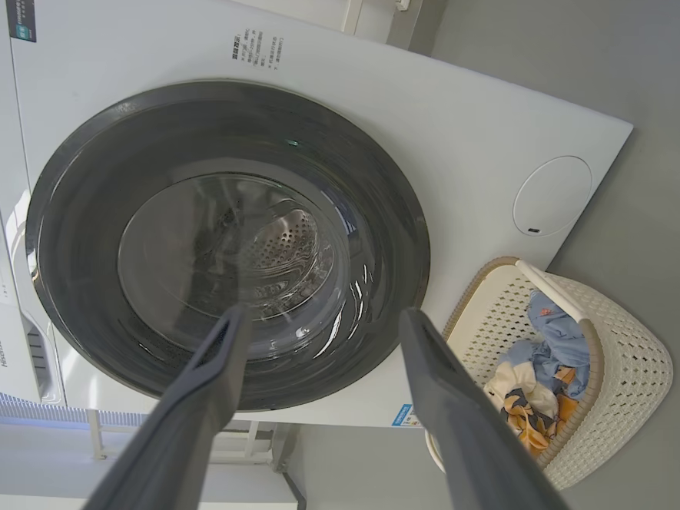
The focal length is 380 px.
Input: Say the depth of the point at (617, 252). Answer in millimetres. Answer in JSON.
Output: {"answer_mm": 488}
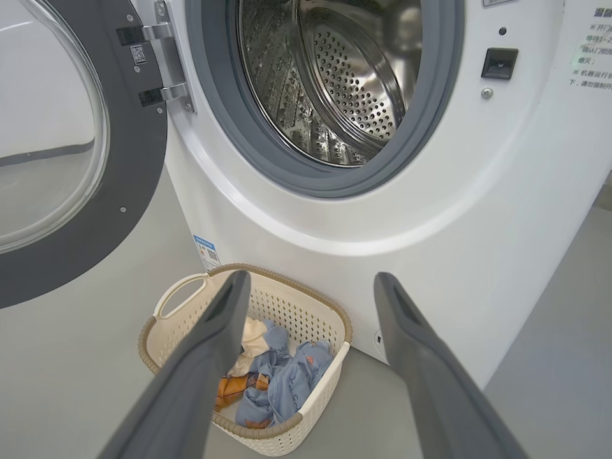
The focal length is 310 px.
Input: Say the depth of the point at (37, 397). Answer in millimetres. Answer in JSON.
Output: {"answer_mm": 509}
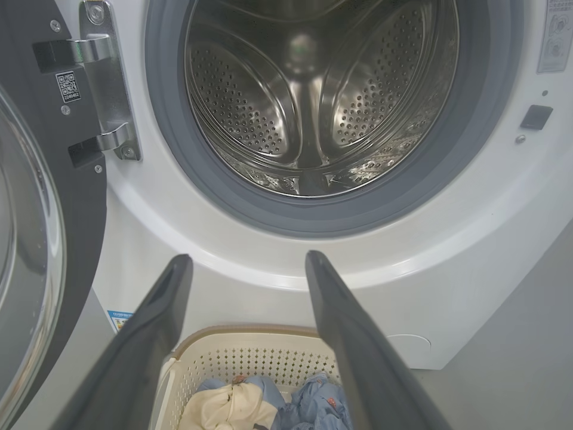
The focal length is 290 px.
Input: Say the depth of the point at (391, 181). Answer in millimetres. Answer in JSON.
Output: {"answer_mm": 352}
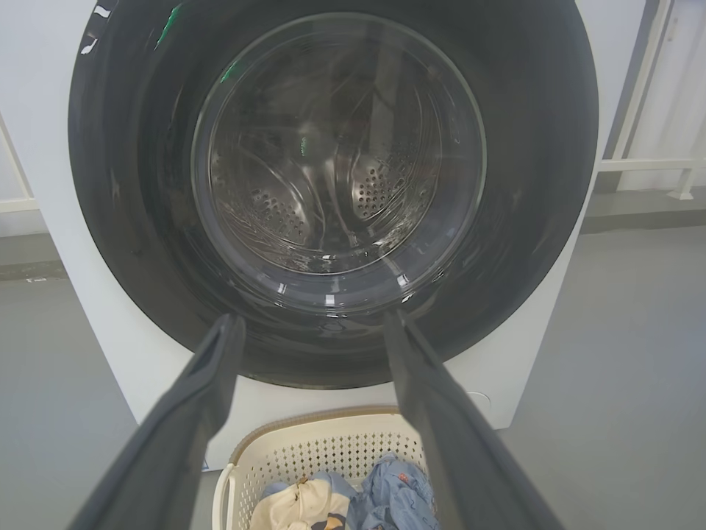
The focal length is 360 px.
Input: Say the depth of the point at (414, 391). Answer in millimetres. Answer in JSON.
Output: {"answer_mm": 84}
